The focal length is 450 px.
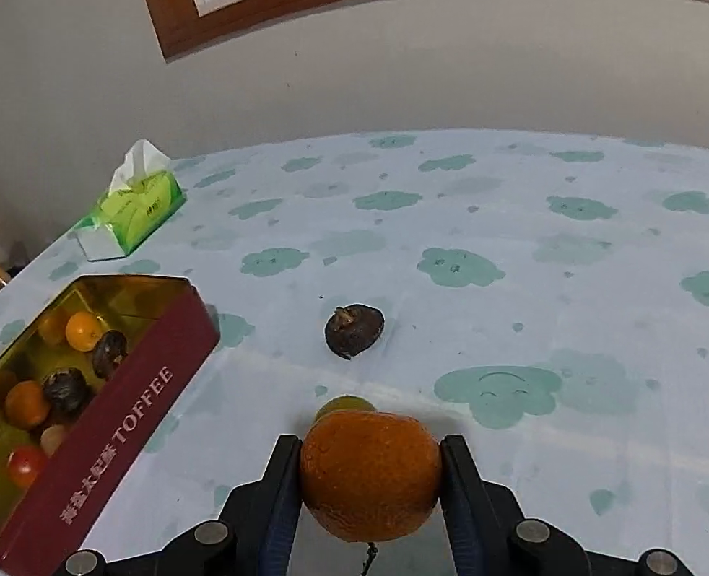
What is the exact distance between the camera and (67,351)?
1.175 ft

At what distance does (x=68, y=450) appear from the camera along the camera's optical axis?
197 millimetres

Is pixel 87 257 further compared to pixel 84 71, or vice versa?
pixel 84 71

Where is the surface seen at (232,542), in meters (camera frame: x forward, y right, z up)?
(0.069, -0.023, -0.046)

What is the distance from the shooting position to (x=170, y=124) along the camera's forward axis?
1071mm

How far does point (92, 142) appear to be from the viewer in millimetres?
1247

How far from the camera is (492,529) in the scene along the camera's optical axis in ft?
0.238

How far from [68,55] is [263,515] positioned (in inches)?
60.70

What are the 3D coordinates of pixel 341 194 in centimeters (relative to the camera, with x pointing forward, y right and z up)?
(47.6, -1.4, 10.2)

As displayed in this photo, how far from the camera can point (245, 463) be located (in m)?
0.225

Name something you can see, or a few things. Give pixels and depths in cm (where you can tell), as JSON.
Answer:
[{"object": "tissue pack", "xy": [131, 208], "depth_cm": 50.1}, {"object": "dark fruit", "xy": [353, 331], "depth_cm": 26.6}, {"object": "cloth", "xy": [662, 349], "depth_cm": 21.8}, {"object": "green fruit", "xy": [346, 403]}, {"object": "red tomato", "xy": [27, 464], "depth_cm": 22.4}]

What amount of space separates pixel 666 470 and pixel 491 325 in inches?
5.47

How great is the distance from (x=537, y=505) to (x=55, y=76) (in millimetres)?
1677

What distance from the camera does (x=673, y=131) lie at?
0.582 meters

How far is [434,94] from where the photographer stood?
759 mm

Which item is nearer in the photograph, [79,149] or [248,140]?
[248,140]

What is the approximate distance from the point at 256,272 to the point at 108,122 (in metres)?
1.151

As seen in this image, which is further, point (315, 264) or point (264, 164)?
point (264, 164)
